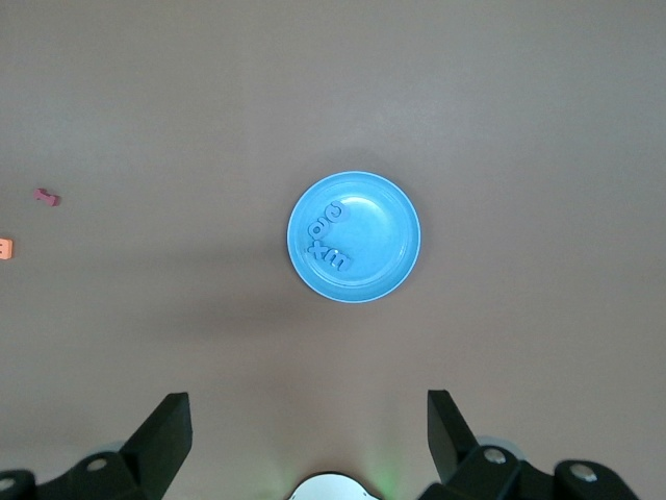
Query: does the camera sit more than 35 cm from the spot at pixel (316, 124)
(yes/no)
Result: Yes.
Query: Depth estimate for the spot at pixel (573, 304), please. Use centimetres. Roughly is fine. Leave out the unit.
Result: 64
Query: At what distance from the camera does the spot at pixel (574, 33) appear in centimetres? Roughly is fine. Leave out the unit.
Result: 57
